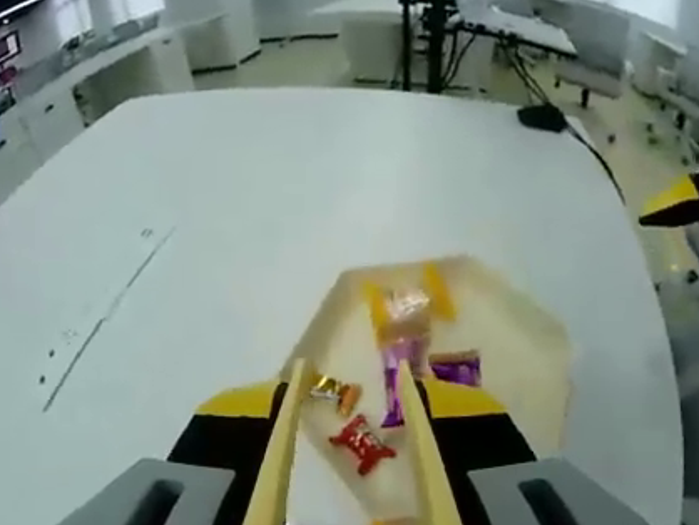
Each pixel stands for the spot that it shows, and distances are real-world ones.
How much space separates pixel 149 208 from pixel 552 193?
1.815 ft

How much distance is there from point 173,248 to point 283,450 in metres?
0.366

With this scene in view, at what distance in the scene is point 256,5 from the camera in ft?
11.864

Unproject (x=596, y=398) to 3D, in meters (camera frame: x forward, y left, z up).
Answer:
(0.225, -0.203, -0.118)

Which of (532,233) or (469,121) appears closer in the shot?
(532,233)

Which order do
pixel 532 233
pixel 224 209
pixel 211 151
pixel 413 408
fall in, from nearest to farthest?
pixel 413 408, pixel 532 233, pixel 224 209, pixel 211 151

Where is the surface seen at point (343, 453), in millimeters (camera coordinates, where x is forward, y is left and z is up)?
(212, 4, -128)

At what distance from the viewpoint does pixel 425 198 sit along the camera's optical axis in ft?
1.347

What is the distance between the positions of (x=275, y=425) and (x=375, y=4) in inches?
94.10

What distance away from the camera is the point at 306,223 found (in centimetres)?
39.4

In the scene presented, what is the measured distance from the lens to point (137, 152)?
1.870ft

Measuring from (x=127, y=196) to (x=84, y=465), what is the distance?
403 millimetres

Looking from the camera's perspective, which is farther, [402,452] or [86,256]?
[86,256]

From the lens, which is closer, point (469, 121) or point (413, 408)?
point (413, 408)

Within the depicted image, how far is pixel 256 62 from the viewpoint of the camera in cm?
356.4

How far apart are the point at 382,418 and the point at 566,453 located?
147 millimetres

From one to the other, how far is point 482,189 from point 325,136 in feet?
0.856

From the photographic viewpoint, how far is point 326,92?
2.210ft

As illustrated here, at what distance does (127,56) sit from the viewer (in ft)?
6.322

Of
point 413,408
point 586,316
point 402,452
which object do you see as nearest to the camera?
point 413,408

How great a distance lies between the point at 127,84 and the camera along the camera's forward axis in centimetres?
227.9

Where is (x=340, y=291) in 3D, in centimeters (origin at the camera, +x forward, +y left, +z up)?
(29.1, 0.7, -2.4)

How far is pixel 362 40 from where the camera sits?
201.8cm
